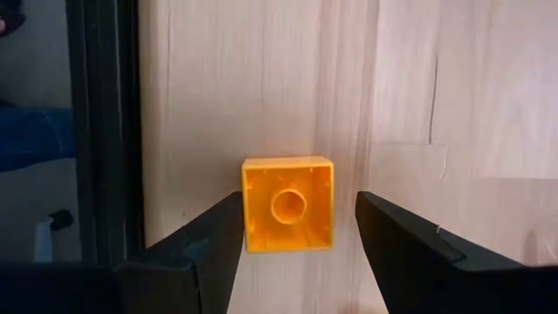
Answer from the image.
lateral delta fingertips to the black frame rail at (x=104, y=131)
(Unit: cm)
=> left by 8.2
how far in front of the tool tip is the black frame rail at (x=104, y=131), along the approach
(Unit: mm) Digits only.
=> 17
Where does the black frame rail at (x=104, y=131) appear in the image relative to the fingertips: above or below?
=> above
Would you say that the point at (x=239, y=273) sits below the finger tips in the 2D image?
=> yes
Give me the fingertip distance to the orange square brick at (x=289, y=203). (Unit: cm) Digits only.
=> 1.0
